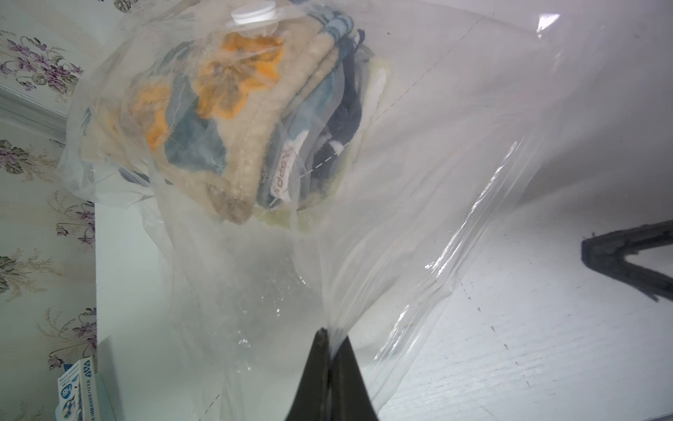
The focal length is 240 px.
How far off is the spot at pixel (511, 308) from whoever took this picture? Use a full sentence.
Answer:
The spot at pixel (511, 308) is at a depth of 0.225 meters.
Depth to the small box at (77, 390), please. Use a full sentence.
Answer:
The camera sees the small box at (77, 390) at a depth of 0.328 meters.
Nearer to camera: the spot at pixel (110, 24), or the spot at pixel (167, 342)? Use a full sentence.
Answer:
Between the spot at pixel (110, 24) and the spot at pixel (167, 342), the lens is nearest to the spot at pixel (167, 342).
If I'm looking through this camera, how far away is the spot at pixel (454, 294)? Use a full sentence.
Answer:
Relative to the camera, the spot at pixel (454, 294) sits at a depth of 0.243 meters.
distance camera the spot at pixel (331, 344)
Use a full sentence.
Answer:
The z-distance from the camera to the spot at pixel (331, 344) is 0.092 meters.
